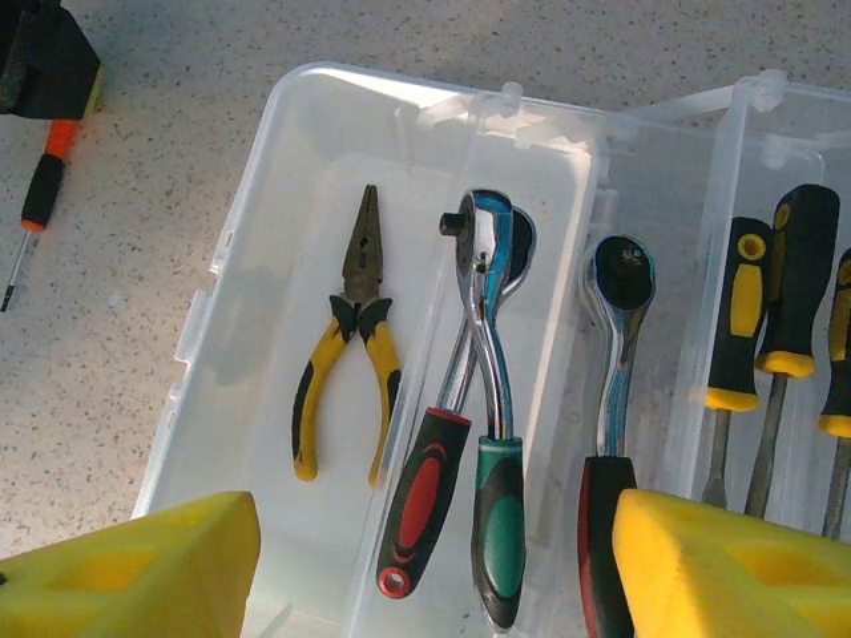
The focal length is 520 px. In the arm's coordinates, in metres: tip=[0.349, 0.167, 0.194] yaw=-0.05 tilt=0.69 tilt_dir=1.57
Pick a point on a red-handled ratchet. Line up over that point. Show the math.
Red-handled ratchet: pixel (432, 465)
Going straight down, the gripper lands at: (444, 483)
Offset right in the image ≈ -0.003 m
Offset up in the image ≈ 0.006 m
Image right, in the arm's axes = (cos(yaw), sin(yaw)) = (cos(-0.05), sin(-0.05)) = (0.999, -0.050)
Image up, in the arm's axes = (-sin(yaw), cos(yaw)) = (0.050, 0.999)
Move = offset right × image right + offset up × image up = -0.003 × (0.999, -0.050) + 0.006 × (0.050, 0.999) = (-0.003, 0.006) m
New position = tip + move = (0.349, 0.167) + (-0.003, 0.006) = (0.346, 0.173) m
Length of the move = √((-0.003)² + 0.006²) = 0.007 m
Lined up to begin with (within 0.02 m)? 0.007 < 0.02, so yes
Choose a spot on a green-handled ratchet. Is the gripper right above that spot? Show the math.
Green-handled ratchet: pixel (495, 505)
Going straight down, the gripper lands at: (444, 483)
Offset right in the image ≈ 0.017 m
Offset up in the image ≈ -0.007 m
Image right, in the arm's axes = (cos(yaw), sin(yaw)) = (cos(-0.05), sin(-0.05)) = (0.999, -0.050)
Image up, in the arm's axes = (-sin(yaw), cos(yaw)) = (0.050, 0.999)
Move = offset right × image right + offset up × image up = 0.017 × (0.999, -0.050) + (-0.007) × (0.050, 0.999) = (0.017, -0.008) m
New position = tip + move = (0.349, 0.167) + (0.017, -0.008) = (0.366, 0.159) m
Length of the move = √(0.017² + (-0.008)²) = 0.019 m
Lined up (within 0.02 m)? 0.019 < 0.02, so yes
